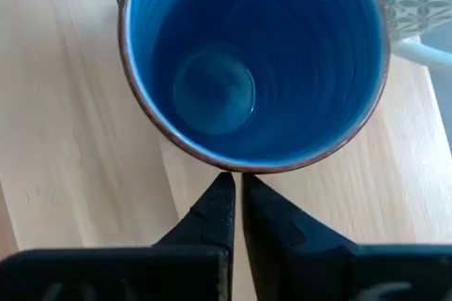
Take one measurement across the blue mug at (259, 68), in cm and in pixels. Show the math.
True span ≈ 7.9 cm
Endpoints: (125, 68), (386, 68)
Span in pixels = 386 − 125 = 261 px
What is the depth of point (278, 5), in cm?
12.4
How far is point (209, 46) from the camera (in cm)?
16.3
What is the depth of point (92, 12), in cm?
23.1
